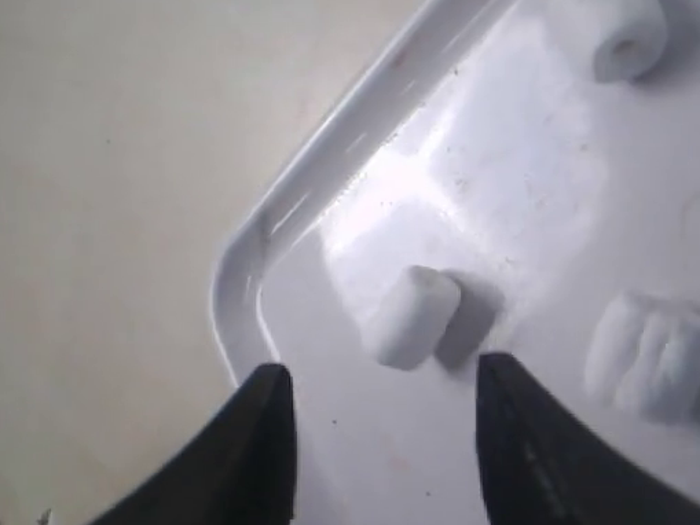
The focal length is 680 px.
**Which one is closer up, the spot at pixel column 310, row 58 or the spot at pixel column 443, row 41?
(A) the spot at pixel column 310, row 58 (B) the spot at pixel column 443, row 41**
B

**Does the camera see the spot at pixel column 340, row 166 at a greater distance than the spot at pixel column 41, row 369?
(A) Yes (B) No**
B

**what depth is the spot at pixel column 327, row 494 at
(A) 0.223 m (B) 0.420 m**
A

**Depth of the spot at pixel column 410, row 235 from the viewer?
(A) 0.415 m (B) 0.840 m (C) 0.101 m (D) 0.205 m**
D

**Using depth, how far is the spot at pixel column 310, row 58 from the spot at pixel column 443, row 41?
(A) 0.060 m (B) 0.236 m (C) 0.119 m (D) 0.469 m**
A

**quick q: the spot at pixel column 380, row 8 under 0.5 m from the cam?
(A) No (B) Yes**
B

**Distance, the spot at pixel column 340, row 166 to the spot at pixel column 327, row 494?
(A) 0.159 m (B) 0.072 m (C) 0.048 m (D) 0.107 m**
D

